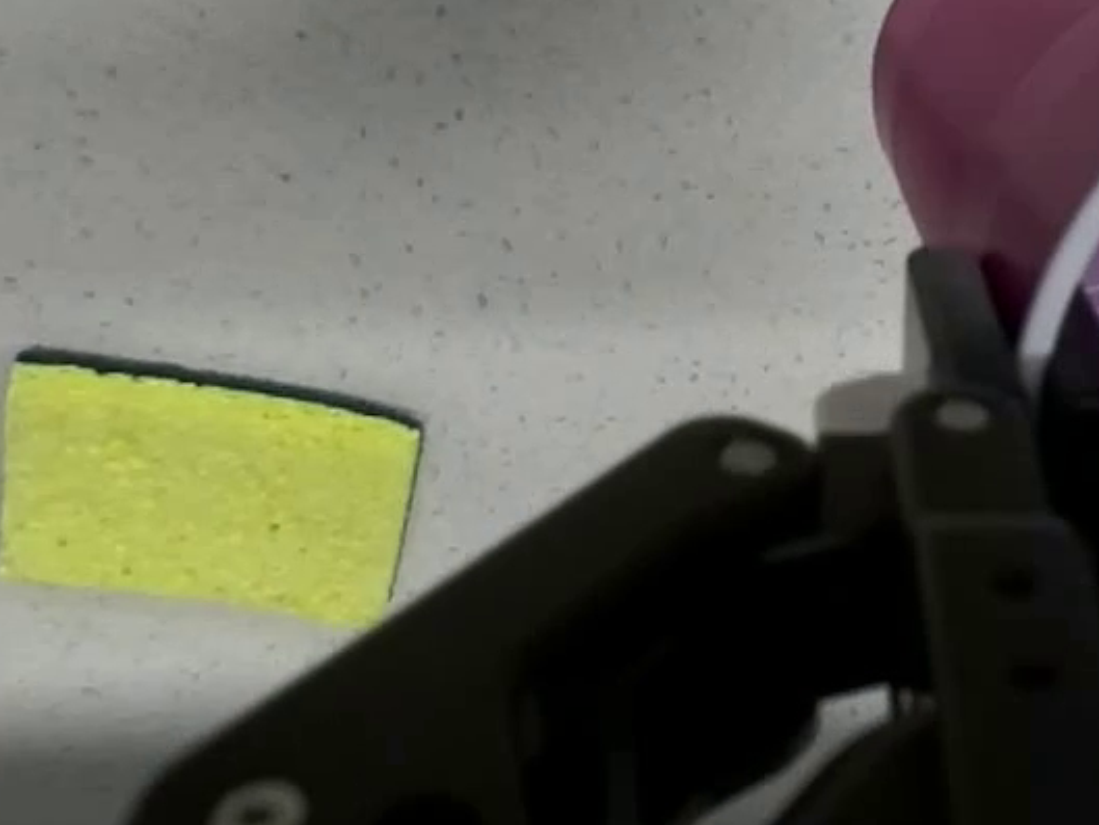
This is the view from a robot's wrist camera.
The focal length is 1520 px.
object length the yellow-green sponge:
10.7 centimeters
